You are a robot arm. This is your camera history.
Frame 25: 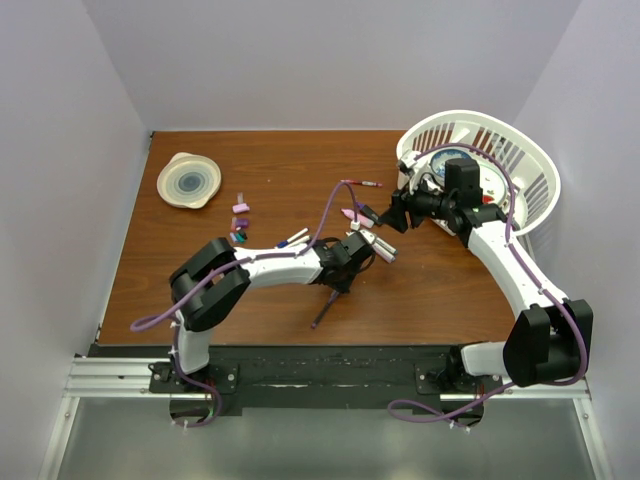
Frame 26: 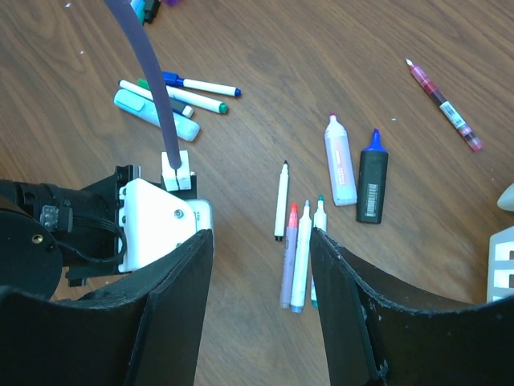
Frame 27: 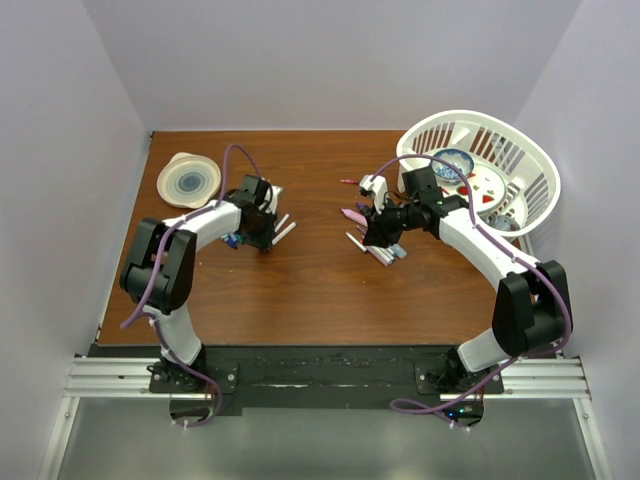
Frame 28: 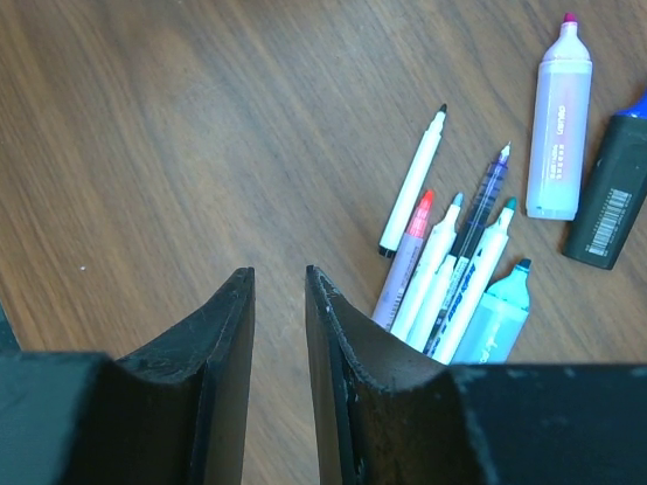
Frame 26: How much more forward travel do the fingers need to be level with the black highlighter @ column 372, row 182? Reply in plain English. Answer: 13.3 centimeters or so.
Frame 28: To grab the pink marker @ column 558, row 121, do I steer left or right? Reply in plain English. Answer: Looks like right.
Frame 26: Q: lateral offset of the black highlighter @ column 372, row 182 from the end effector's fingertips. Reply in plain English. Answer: About 11.0 centimeters to the right, I think.
